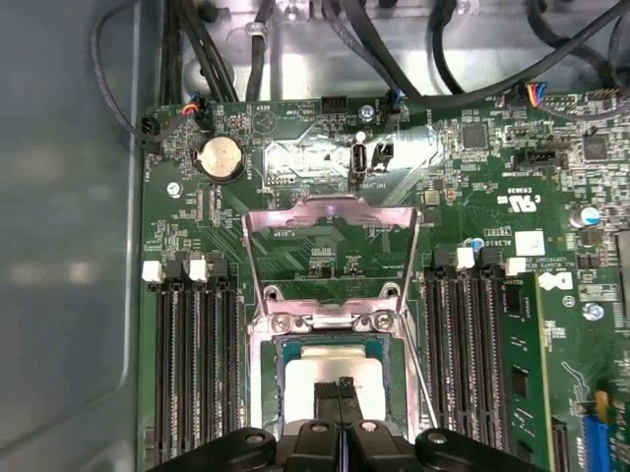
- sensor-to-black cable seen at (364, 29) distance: 14.1 centimetres
